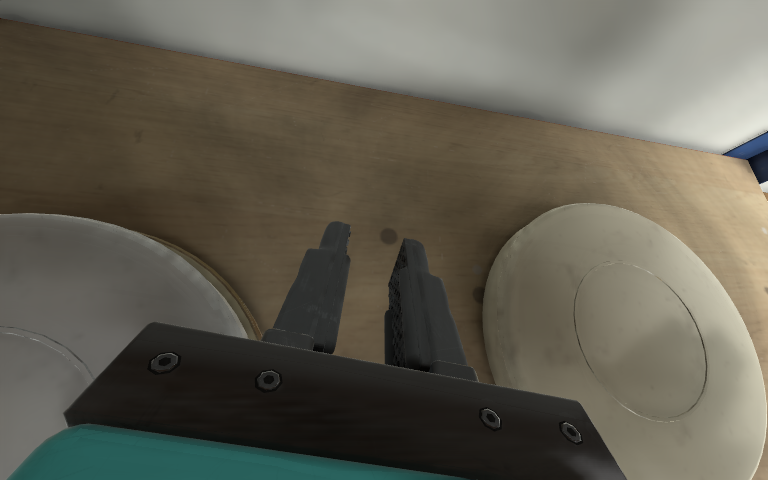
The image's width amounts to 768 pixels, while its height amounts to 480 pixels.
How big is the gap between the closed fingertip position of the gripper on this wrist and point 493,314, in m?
0.12

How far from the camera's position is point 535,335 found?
0.21m

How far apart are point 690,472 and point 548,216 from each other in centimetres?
18.4

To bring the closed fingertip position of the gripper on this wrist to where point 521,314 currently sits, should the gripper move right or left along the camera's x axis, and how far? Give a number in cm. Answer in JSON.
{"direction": "right", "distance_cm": 10.0}

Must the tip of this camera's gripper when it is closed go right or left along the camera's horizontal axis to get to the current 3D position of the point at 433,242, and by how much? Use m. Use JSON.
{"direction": "right", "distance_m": 0.047}

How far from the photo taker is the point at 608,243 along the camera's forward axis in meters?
0.25

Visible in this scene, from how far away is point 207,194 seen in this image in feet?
0.74

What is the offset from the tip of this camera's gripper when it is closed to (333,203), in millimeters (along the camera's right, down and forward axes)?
(-33, -36, 92)

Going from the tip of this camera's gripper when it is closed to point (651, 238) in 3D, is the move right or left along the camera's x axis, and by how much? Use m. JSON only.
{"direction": "right", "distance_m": 0.231}

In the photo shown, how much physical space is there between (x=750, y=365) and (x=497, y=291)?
0.20 metres

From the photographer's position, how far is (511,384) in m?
0.20

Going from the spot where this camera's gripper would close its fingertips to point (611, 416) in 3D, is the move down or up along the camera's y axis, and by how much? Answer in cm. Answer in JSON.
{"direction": "down", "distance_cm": 10.5}

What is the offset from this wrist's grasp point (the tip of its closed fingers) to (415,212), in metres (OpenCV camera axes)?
(0.033, -0.030, 0.104)

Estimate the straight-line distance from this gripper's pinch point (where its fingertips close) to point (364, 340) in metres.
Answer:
0.09

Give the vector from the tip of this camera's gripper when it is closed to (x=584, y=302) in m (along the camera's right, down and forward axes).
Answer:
(0.151, 0.038, 0.071)

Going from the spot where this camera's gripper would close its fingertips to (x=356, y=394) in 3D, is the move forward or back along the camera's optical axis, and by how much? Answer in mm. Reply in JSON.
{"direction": "back", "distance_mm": 95}

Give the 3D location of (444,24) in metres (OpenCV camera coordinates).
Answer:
(0.048, -0.171, 0.246)

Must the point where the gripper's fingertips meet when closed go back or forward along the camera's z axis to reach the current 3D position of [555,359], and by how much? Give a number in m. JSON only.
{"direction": "forward", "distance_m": 0.051}

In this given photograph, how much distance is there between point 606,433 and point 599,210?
0.17 metres

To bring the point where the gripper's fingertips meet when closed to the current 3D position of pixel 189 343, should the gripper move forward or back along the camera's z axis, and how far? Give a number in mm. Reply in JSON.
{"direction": "back", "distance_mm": 95}
